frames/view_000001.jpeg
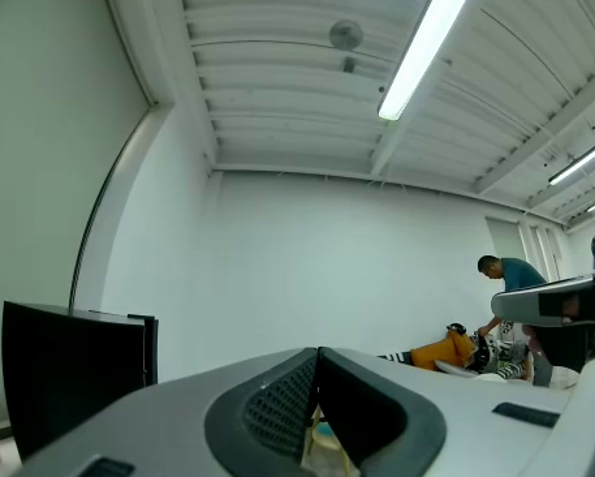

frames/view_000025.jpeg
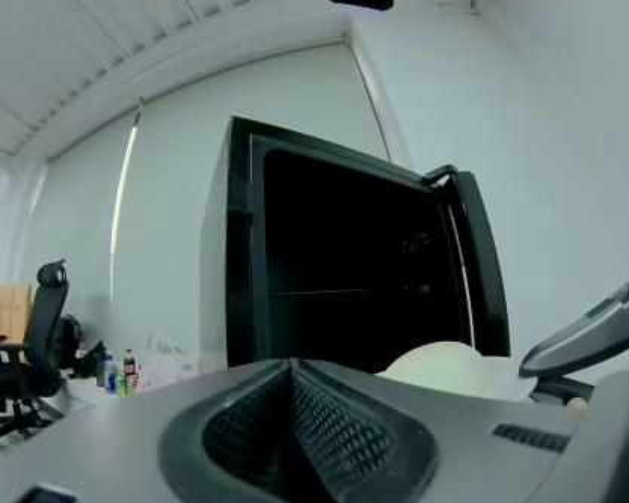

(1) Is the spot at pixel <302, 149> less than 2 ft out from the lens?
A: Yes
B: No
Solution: A
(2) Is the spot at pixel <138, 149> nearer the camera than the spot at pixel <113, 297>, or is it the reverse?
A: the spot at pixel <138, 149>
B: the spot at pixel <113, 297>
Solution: B
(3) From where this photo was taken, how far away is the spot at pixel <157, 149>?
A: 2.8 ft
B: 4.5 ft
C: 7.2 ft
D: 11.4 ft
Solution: B
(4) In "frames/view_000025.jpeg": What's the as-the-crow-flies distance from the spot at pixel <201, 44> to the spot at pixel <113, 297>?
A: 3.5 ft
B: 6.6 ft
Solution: B
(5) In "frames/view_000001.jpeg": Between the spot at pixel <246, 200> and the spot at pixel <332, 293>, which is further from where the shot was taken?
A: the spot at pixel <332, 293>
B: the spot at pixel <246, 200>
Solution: B
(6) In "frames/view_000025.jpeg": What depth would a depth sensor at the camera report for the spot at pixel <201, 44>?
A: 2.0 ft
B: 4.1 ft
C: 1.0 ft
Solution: B
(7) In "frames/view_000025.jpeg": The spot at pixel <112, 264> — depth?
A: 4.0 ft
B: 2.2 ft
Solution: A
